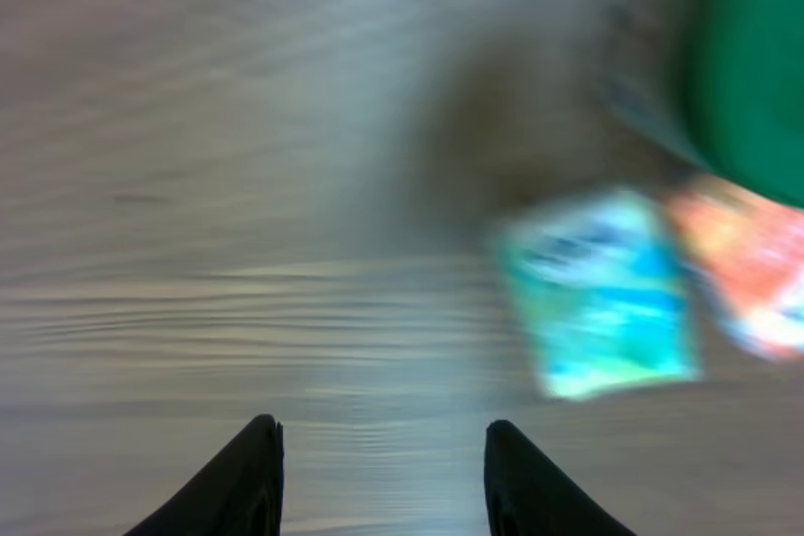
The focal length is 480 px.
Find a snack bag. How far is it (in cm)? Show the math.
Position in the image: (584, 253)
Edges: (519, 319), (677, 276)
Span in the image = sqrt((677 - 519)^2 + (319 - 276)^2) = 164 px
Actual span: about 5.7 cm
Depth = focal length * actual span / span in the image = 480 * 5.7 / 164 = 16.7 cm
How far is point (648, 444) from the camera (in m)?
0.233
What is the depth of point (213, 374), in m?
0.250
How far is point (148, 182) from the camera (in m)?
0.207
